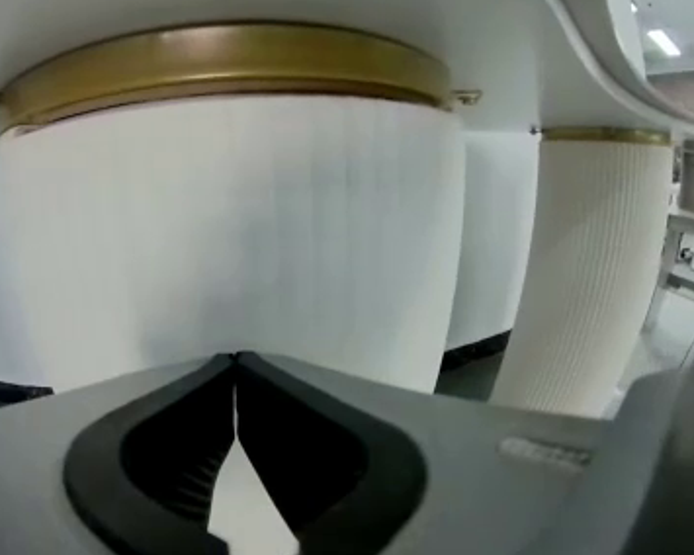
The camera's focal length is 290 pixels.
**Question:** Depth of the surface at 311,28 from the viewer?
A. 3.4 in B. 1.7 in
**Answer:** A. 3.4 in

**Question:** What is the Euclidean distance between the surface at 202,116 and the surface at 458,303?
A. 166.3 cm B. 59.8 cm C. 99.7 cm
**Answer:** C. 99.7 cm

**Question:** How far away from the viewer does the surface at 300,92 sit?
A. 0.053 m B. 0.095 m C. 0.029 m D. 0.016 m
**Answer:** B. 0.095 m

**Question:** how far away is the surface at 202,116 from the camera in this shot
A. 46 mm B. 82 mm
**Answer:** B. 82 mm

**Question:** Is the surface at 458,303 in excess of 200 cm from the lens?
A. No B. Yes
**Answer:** A. No

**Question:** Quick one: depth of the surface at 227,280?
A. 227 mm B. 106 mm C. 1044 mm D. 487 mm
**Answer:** B. 106 mm

